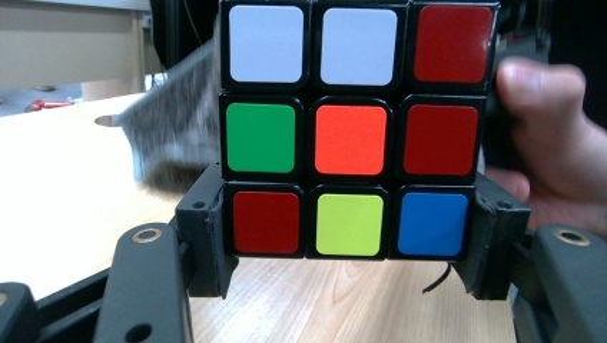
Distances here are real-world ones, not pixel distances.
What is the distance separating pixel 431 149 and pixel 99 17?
1.870 m

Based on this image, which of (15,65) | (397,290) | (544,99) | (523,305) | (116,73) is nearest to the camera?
(523,305)

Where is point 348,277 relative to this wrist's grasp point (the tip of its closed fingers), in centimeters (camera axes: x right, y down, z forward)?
(2.8, 8.1, 14.3)

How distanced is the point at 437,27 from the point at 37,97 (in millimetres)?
2181

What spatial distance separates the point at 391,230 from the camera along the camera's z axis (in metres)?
0.080

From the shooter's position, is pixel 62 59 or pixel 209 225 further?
pixel 62 59

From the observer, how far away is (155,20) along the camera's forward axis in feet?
4.597

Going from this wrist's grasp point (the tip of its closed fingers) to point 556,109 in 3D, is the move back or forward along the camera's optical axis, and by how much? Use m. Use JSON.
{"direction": "forward", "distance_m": 0.025}

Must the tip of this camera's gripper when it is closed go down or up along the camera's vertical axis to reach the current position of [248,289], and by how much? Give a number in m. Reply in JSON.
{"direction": "down", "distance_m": 0.080}

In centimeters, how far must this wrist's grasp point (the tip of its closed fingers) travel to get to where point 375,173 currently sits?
3.9

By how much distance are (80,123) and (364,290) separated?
1.370 ft

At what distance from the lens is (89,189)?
29.8 cm

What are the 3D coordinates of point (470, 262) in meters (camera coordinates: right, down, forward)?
(0.043, 0.023, 0.079)

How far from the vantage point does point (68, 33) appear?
139.0cm

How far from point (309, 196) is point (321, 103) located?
0.076 feet

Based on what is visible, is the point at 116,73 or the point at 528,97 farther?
the point at 116,73

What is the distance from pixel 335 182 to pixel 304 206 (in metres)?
0.010

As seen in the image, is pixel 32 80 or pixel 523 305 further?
pixel 32 80

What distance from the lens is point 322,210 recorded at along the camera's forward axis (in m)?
0.079

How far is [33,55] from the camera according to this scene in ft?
4.318

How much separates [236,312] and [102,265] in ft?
0.348

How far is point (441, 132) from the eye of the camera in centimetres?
7.3

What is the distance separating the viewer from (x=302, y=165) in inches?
3.04

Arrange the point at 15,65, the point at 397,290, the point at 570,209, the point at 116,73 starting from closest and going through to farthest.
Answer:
the point at 570,209, the point at 397,290, the point at 15,65, the point at 116,73

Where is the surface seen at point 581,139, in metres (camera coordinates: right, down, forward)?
(0.135, -0.016, 0.150)

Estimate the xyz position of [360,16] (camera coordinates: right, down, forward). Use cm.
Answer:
(1.2, -3.4, 6.8)

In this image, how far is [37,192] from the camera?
11.05 inches
